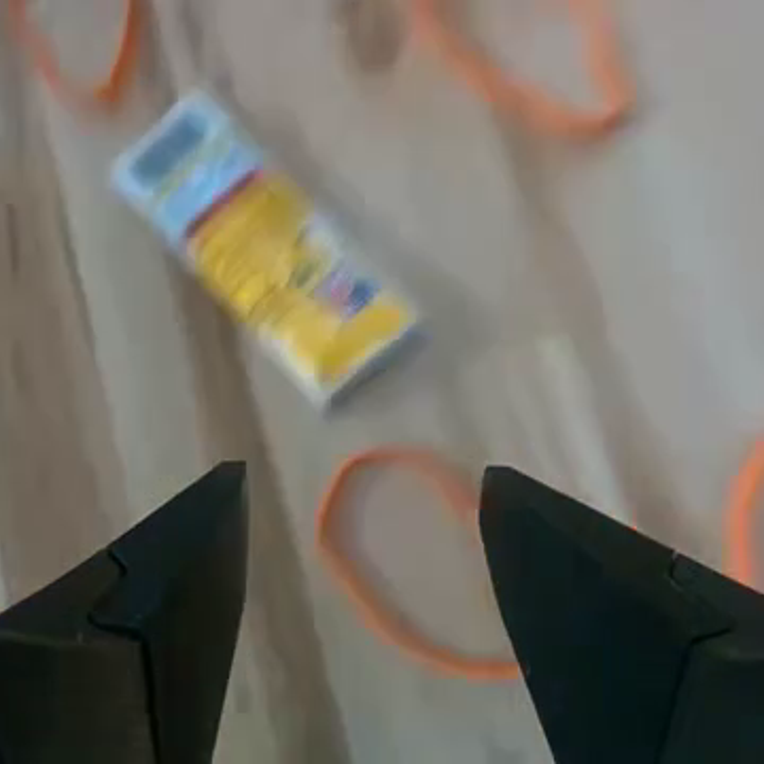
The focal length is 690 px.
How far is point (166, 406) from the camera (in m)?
0.204
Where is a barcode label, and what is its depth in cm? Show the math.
Pixel: (181, 136)
Edges: (140, 181), (198, 120)
Size in the image = sqrt((198 - 140)^2 + (181 - 120)^2) = 84 px
Real size ≈ 2.5 cm
Distance from the camera = focal length * real size / size in the image = 690 * 2.5 / 84 = 20.5 cm
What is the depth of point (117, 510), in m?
0.201
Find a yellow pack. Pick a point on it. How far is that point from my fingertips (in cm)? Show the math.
Where the fingertips would meet: at (364, 509), depth ≈ 11.0 cm
Yellow pack: at (262, 247), depth ≈ 19.1 cm
Forward = object depth - fingertip depth = 19.1 - 11.0 = 8.1 cm
Right of the fingertips ≈ -2.1 cm
Down from the fingertips ≈ -5.8 cm
Straight-line distance = sqrt(forward^2 + right^2 + down^2) = sqrt(8.1^2 + (-2.1)^2 + (-5.8)^2) = 10.2 cm
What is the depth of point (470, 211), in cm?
19.8
